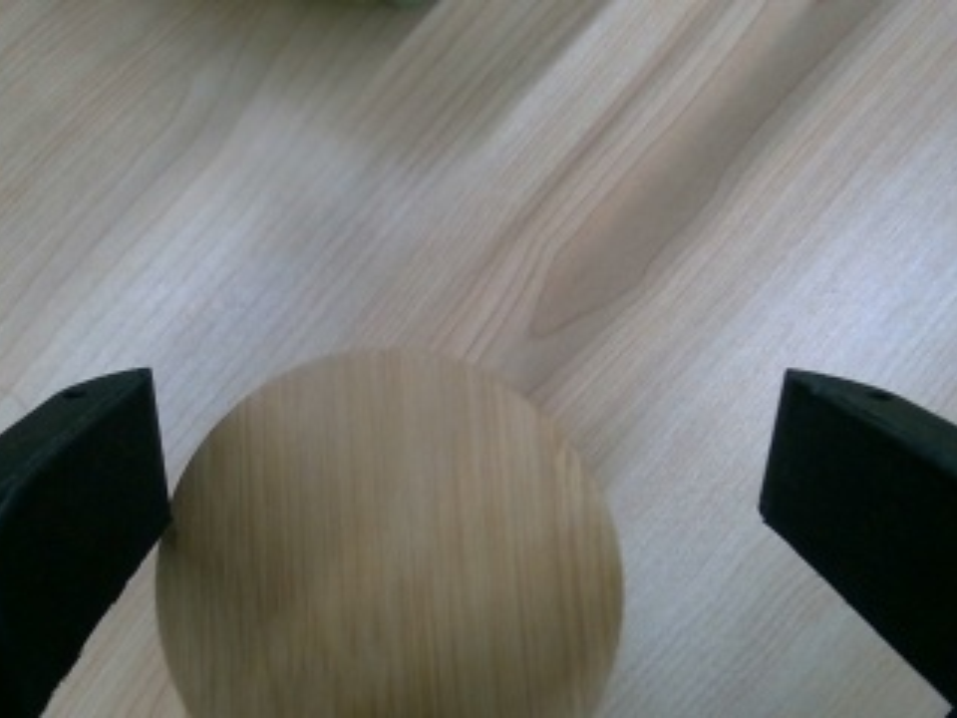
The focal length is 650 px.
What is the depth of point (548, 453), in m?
0.094
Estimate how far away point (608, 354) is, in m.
0.180
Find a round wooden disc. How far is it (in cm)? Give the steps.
Position in the image: (390, 575)
Endpoints: (168, 535), (611, 535)
Apparent size = 611 - 168 = 443 px
True size ~ 6.4 cm
Distance = focal length * true size / apparent size = 650 * 6.4 / 443 = 9.4 cm
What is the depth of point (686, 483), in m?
0.174
